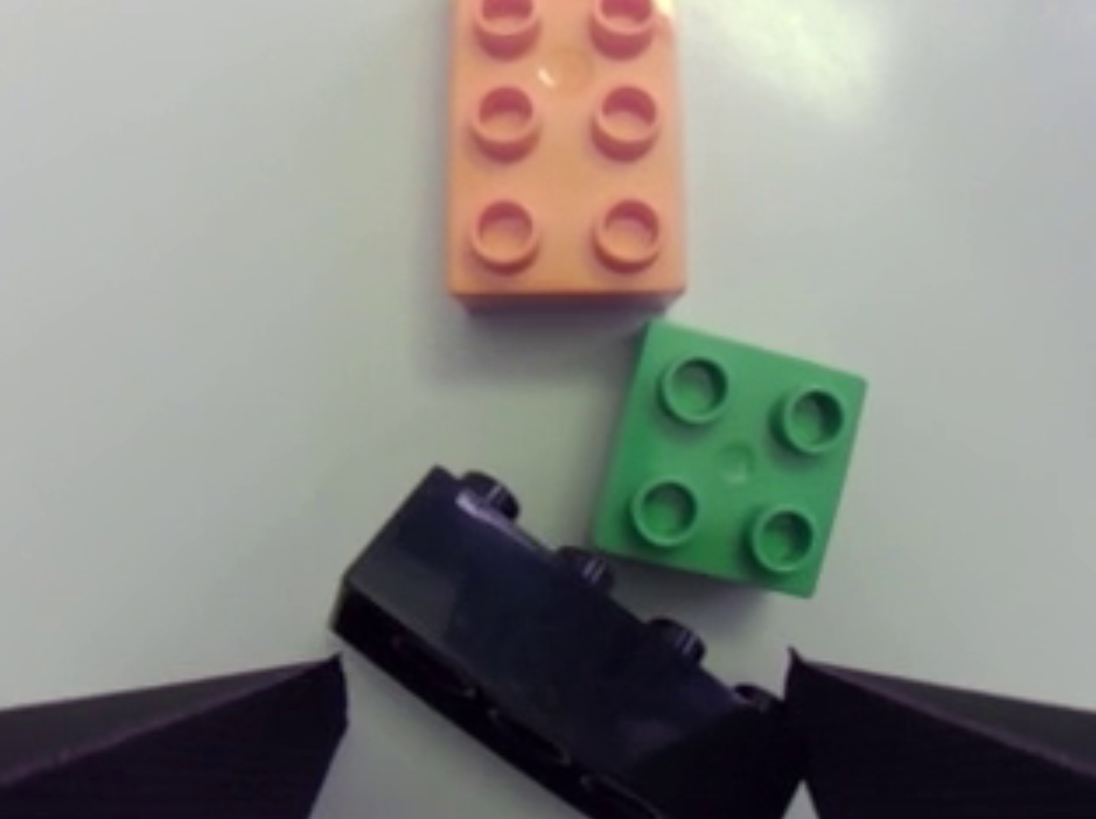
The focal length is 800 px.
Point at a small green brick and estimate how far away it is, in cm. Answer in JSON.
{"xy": [730, 456], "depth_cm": 10.3}
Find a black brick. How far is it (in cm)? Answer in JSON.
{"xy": [526, 659], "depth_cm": 9.6}
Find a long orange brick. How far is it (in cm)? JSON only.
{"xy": [576, 96], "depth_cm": 9.9}
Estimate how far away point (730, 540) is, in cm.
10.3
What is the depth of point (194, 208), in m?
0.119
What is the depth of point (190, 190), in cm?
11.9
